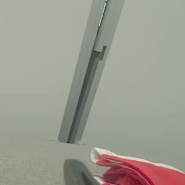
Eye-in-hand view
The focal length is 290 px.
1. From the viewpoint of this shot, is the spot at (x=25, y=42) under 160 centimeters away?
yep
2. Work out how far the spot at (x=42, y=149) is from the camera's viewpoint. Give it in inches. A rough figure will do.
It's 18 inches away.
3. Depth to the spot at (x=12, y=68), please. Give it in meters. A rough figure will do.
0.71 meters from the camera.
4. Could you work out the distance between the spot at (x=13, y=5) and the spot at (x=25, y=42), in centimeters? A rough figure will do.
Just about 8 centimeters.
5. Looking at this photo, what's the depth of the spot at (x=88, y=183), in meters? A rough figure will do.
About 0.09 meters.
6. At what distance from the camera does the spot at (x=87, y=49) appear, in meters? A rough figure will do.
0.76 meters or so.
